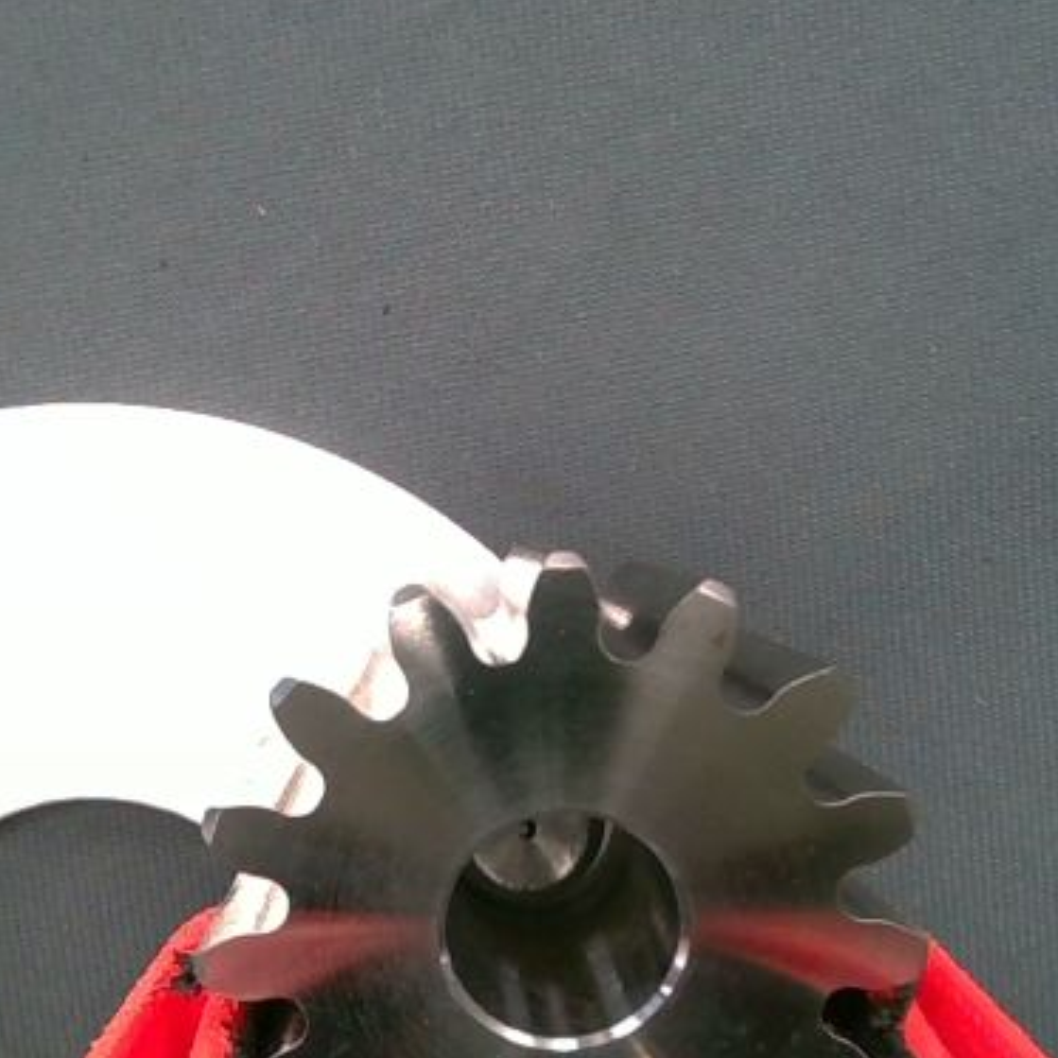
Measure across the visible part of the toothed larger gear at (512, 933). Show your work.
True size ≈ 4.3 cm
Edge pixels: (285, 1045), (856, 766)
Size in pixels = √((856 - 285)² + (1045 - 766)²) = 636 px
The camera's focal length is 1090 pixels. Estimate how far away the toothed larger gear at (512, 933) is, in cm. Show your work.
Depth = focal length · true size / size in pixels = 1090 · 4.3 / 636 = 7.4 cm
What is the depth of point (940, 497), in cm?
13.1
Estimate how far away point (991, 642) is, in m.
0.133
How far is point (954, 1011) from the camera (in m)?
0.073
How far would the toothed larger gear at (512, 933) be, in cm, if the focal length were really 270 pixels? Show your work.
Depth = focal length · true size / size in pixels = 270 · 4.3 / 636 = 1.8 cm
